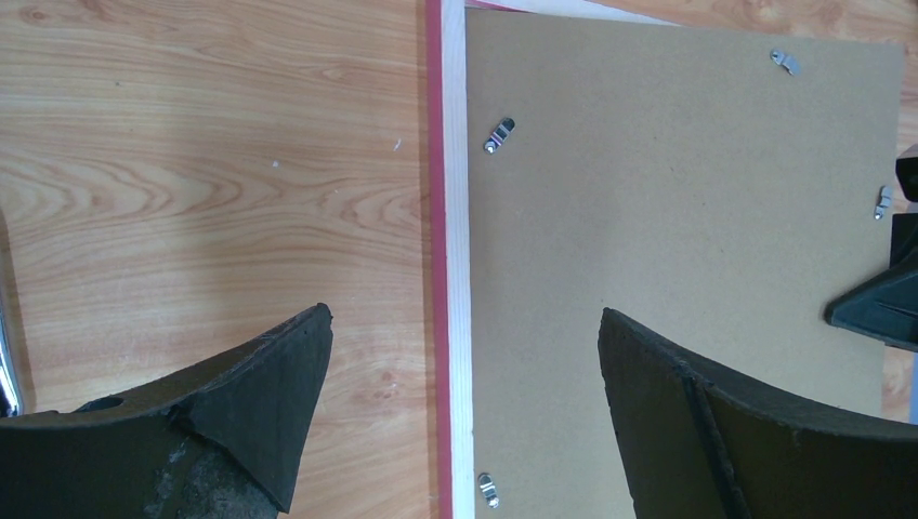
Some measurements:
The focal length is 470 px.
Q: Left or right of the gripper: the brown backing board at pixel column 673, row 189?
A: right
